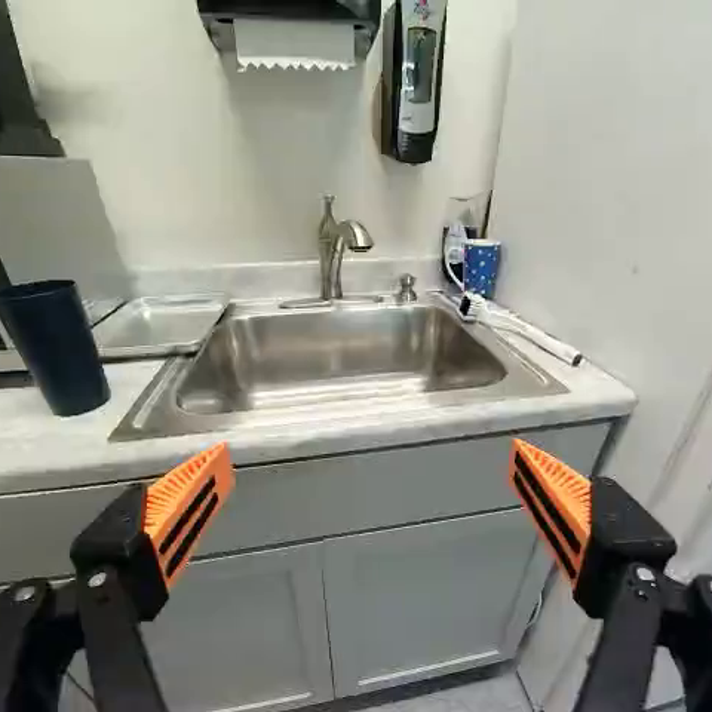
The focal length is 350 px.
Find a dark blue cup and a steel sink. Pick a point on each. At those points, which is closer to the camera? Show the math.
Dark blue cup: pixel (55, 349), depth ≈ 40.1 cm
Steel sink: pixel (341, 364), depth ≈ 83.1 cm
Comparison: 40.1 < 83.1
Answer: dark blue cup
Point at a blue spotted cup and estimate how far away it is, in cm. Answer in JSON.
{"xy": [481, 266], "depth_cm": 77.7}
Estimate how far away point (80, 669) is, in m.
0.515
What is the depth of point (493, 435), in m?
0.467
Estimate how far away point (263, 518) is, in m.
0.453
